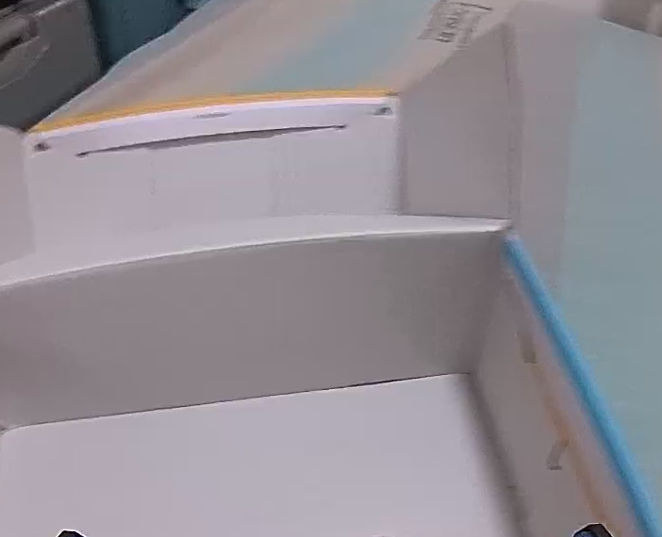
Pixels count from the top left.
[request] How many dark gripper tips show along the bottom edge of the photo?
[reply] Two
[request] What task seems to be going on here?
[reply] Handling or folding a cardboard box
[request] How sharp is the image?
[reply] The image is rather soft and slightly blurry.
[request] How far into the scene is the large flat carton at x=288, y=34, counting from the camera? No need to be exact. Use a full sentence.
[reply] From where the picture was taken, the large flat carton at x=288, y=34 is about 929mm away.
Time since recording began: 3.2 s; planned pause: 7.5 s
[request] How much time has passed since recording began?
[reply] 3.2 s
